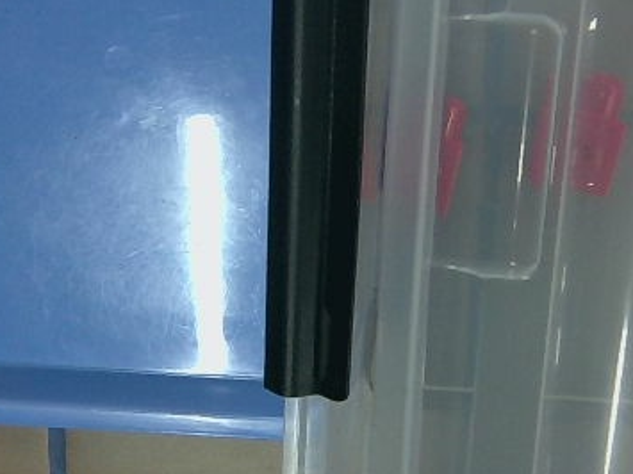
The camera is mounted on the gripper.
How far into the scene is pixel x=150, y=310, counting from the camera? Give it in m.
0.445 m.

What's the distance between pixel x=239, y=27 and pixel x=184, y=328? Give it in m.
0.159 m.

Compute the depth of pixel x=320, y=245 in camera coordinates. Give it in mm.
252 mm.

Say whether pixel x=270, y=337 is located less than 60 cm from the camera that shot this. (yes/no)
Yes.

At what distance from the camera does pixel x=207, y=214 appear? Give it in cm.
43.2 cm.

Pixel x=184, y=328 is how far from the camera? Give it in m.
0.445 m.

